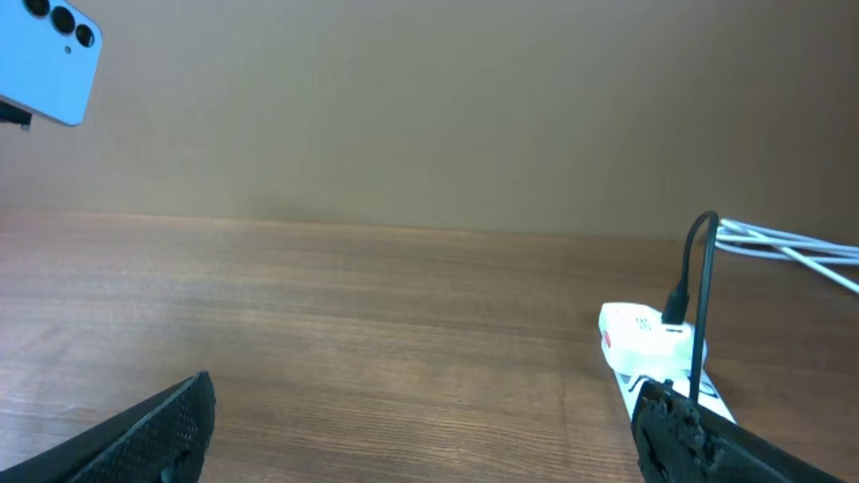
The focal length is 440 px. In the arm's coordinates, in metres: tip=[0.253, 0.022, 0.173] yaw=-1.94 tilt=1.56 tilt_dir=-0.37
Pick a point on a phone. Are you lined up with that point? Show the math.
Phone: at (48, 34)
Spot straight below the gripper: below the image
Error right in the image ≈ -0.218 m
Error up in the image ≈ 0.202 m
Image right, in the arm's axes = (cos(yaw), sin(yaw)) = (cos(-1.94), sin(-1.94)) = (-0.361, -0.933)
Image up, in the arm's axes = (-sin(yaw), cos(yaw)) = (0.933, -0.361)
Move = error right · image right + error up · image up = -0.218 · (-0.361, -0.933) + 0.202 · (0.933, -0.361) = (0.267, 0.130) m
New position = tip + move = (0.253, 0.022) + (0.267, 0.130) = (0.520, 0.152) m
Length of the move = √(0.267² + 0.130²) = 0.297 m
Lined up (within 0.02 m)? 0.297 ≥ 0.02, so no
